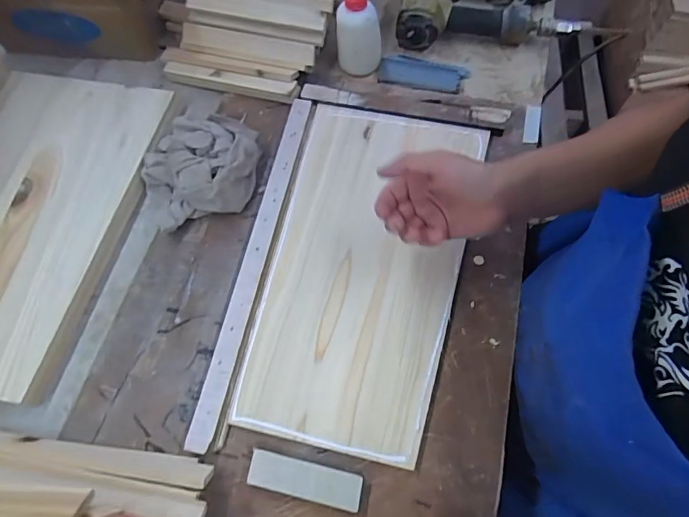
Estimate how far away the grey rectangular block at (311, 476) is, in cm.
43.7
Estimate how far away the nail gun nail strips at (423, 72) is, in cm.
65.9
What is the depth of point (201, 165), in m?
0.539
